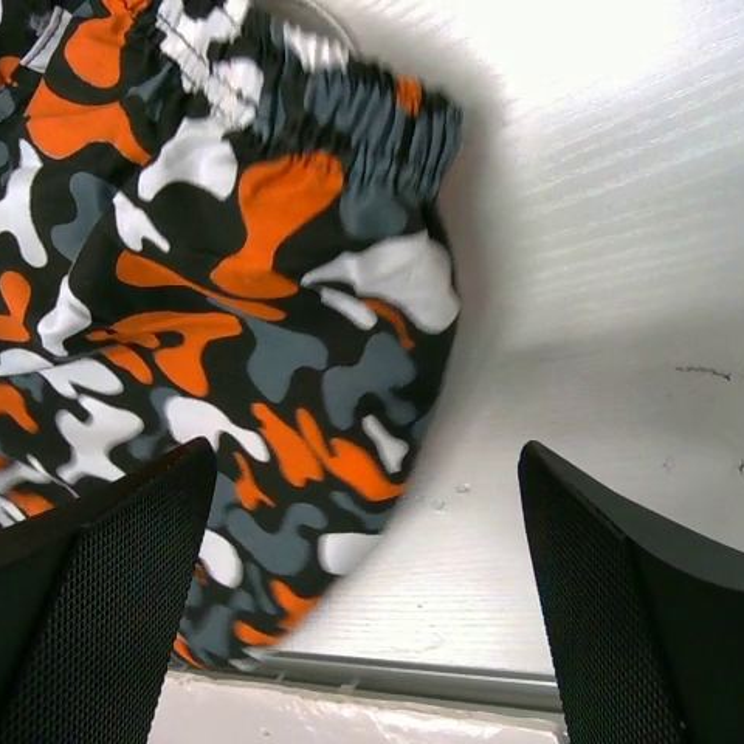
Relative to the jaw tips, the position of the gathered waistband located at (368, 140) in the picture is higher.
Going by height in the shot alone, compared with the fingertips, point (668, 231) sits higher.
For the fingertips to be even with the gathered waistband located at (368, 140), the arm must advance 2.5 in.
